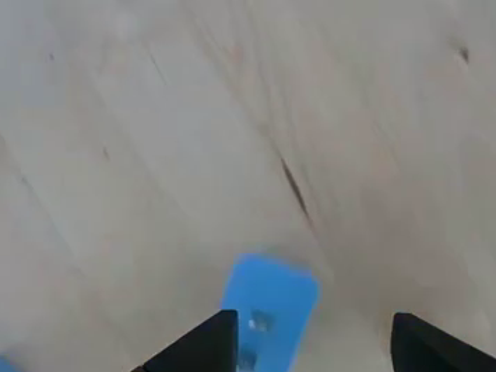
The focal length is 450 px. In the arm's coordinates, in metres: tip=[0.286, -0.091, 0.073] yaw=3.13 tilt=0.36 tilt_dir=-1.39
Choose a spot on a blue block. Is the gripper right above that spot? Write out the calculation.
Blue block: at (271, 294)
Spot straight below the gripper: (311, 312)
Offset right in the image ≈ -0.013 m
Offset up in the image ≈ 0.006 m
Image right, in the arm's axes = (cos(yaw), sin(yaw)) = (cos(3.13), sin(3.13)) = (-1.000, 0.012)
Image up, in the arm's axes = (-sin(yaw), cos(yaw)) = (-0.012, -1.000)
Move = offset right × image right + offset up × image up = -0.013 × (-1.000, 0.012) + 0.006 × (-0.012, -1.000) = (0.013, -0.006) m
New position = tip + move = (0.286, -0.091) + (0.013, -0.006) = (0.299, -0.097) m
Length of the move = √(0.013² + (-0.006)²) = 0.014 m
Lined up (within 0.02 m)? 0.014 < 0.02, so yes
